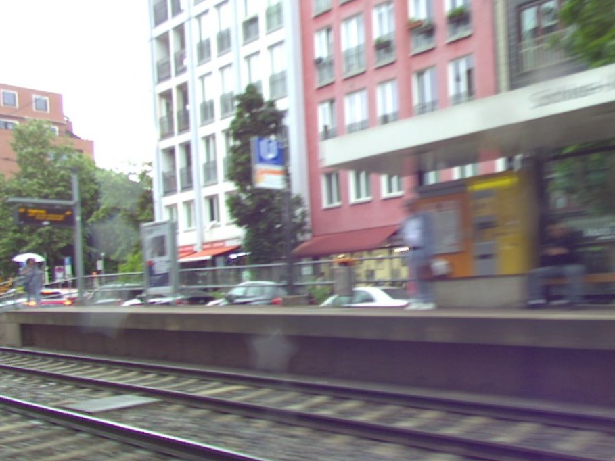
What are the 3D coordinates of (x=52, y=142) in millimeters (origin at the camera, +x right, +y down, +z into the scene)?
(-24044, -8037, 68607)

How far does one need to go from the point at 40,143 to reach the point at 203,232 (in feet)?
90.3

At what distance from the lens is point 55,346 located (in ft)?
63.5

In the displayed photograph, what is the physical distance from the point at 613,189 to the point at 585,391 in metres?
9.63

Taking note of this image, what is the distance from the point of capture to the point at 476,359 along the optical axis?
356 inches

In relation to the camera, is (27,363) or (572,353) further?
(27,363)

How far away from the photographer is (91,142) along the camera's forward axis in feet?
234

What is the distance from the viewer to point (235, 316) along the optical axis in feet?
39.6

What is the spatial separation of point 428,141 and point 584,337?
4.00 m

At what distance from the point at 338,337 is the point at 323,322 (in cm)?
88

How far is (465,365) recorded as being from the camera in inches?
363

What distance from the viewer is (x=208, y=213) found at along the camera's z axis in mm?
34826

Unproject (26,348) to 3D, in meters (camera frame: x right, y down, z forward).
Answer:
(-7.71, 3.21, 19.49)

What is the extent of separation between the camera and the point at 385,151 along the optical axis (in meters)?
10.6

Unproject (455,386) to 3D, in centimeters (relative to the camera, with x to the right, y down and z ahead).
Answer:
(206, 210, 908)

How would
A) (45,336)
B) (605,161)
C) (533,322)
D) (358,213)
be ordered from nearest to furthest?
(533,322) → (605,161) → (45,336) → (358,213)

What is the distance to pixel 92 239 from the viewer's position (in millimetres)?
63117

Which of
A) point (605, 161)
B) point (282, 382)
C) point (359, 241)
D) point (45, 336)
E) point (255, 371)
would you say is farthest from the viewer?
point (359, 241)

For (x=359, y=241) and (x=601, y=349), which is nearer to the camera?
(x=601, y=349)

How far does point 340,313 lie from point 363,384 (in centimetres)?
153

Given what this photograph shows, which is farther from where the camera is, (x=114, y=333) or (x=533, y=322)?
(x=114, y=333)

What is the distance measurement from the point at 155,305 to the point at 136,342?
106 centimetres

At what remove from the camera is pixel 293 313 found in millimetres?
10870
